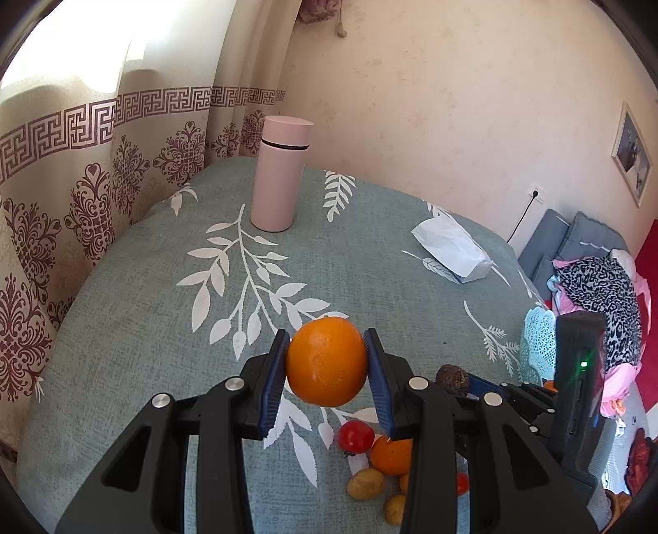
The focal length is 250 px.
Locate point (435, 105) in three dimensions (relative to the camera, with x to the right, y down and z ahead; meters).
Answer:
(0.507, -0.769, 0.909)

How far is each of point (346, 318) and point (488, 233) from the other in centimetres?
51.7

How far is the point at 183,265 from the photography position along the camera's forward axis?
25.0 centimetres

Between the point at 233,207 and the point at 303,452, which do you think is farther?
the point at 233,207

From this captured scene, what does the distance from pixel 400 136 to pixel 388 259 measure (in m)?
0.92

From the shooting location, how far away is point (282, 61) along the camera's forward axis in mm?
560

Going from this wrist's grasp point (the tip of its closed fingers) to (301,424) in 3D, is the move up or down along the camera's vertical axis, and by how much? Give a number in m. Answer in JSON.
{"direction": "down", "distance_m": 0.089}

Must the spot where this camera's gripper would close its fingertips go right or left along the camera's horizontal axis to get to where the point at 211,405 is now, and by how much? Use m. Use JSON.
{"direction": "left", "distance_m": 0.034}

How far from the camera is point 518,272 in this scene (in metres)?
0.49

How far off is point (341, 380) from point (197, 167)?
0.52 metres

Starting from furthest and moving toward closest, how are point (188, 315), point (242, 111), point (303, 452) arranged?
point (242, 111) > point (188, 315) > point (303, 452)

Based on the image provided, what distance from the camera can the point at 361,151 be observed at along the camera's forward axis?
1.08 metres

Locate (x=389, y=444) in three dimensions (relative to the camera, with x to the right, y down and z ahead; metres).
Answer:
(0.047, 0.129, 0.153)

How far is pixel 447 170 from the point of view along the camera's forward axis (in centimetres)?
110.7

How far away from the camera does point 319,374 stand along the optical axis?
9.4 cm

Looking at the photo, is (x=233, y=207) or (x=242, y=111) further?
(x=242, y=111)

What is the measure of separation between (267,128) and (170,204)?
18.5 centimetres

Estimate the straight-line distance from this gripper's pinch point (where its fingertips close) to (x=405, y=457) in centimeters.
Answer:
12.0

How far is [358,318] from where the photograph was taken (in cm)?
27.8

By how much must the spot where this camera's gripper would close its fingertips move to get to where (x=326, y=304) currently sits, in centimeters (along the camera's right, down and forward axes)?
(0.0, 0.2, 14.9)

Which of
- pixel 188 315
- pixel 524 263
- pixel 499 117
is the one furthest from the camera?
pixel 524 263

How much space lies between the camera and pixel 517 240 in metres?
1.33

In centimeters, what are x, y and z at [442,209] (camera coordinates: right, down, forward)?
(27.6, -14.7, 54.7)

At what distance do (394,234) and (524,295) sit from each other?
0.34 metres

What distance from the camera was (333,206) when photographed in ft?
1.47

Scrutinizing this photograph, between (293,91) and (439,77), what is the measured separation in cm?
67.6

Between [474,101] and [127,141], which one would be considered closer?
[127,141]
